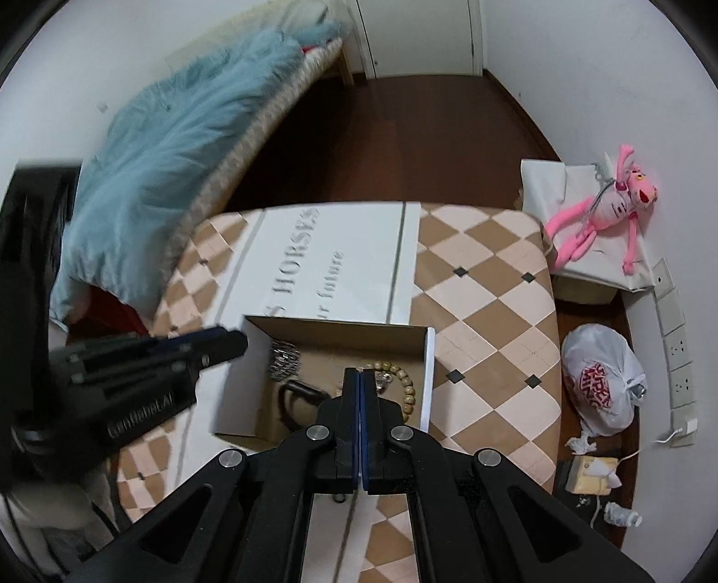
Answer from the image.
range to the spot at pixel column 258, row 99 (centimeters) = 67.3
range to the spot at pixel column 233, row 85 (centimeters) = 63.7
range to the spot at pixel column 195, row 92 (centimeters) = 104.0
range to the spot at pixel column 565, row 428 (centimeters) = 51.2
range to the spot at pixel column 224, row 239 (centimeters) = 42.5
